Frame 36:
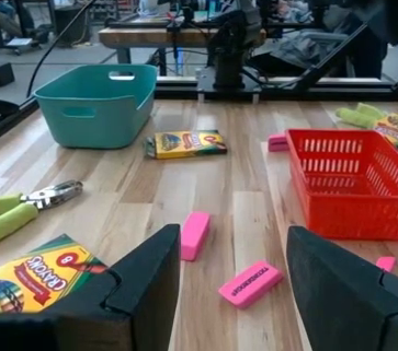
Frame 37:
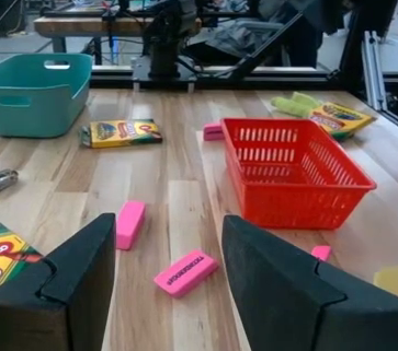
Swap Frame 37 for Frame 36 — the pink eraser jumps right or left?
Right.
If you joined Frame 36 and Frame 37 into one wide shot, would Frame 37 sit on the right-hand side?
Yes.
